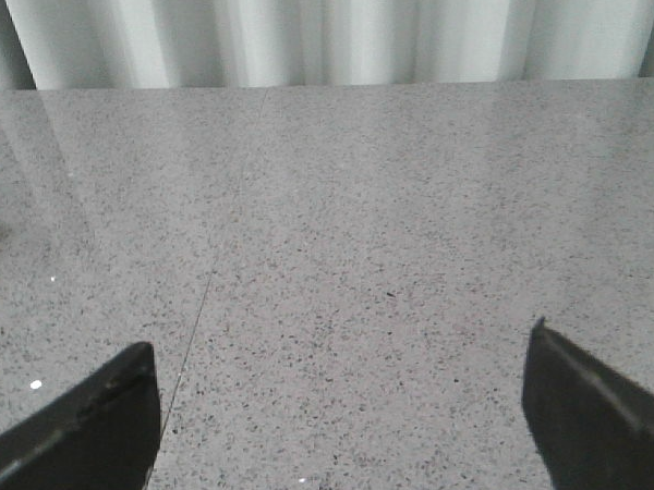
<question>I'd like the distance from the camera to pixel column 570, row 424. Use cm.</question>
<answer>9.6</answer>
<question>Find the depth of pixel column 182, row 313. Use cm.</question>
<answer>35.0</answer>
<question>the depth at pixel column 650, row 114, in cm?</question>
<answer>55.4</answer>
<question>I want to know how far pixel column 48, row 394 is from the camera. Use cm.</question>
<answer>30.4</answer>
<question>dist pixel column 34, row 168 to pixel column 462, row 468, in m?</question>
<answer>0.447</answer>
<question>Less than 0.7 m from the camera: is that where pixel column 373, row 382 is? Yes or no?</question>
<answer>Yes.</answer>
